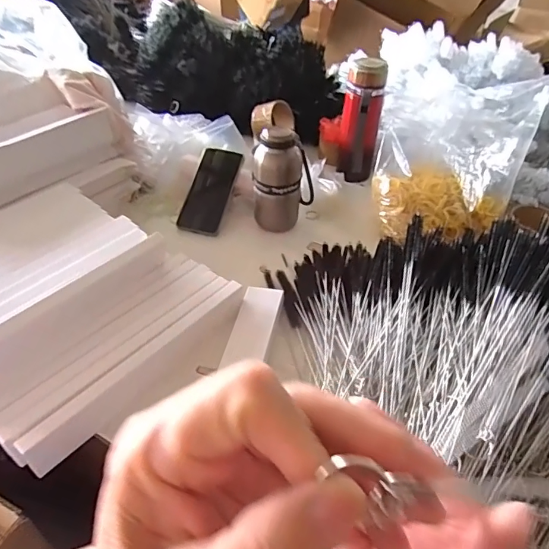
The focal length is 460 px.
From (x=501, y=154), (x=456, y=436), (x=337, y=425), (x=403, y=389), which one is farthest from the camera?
(x=501, y=154)

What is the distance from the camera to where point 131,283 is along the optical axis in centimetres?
58.5

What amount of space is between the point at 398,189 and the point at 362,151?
0.468 feet

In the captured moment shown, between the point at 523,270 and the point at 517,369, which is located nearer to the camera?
the point at 517,369

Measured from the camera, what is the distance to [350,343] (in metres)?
0.532

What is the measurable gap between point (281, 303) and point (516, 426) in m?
0.314

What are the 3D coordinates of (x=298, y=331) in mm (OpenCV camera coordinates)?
(31, 75, 591)

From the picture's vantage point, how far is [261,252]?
735mm

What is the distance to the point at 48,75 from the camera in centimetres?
77.9

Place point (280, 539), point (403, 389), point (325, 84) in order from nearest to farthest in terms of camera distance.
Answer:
point (280, 539), point (403, 389), point (325, 84)

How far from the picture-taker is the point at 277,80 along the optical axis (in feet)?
3.031

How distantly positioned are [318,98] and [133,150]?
380mm

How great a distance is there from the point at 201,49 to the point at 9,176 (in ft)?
1.633

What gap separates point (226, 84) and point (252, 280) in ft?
1.663

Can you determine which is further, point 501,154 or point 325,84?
point 325,84

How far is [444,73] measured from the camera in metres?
0.858

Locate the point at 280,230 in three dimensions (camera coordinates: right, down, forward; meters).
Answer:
(0.010, -0.073, 0.765)

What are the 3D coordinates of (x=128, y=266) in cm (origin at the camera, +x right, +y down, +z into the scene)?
(-18.1, -0.9, 56.7)

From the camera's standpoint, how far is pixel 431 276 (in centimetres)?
55.8

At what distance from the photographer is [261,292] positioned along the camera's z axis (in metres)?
0.616

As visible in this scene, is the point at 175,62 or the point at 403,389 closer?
the point at 403,389

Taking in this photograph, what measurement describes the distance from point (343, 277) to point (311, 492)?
1.697 feet

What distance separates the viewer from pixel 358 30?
2.064 metres
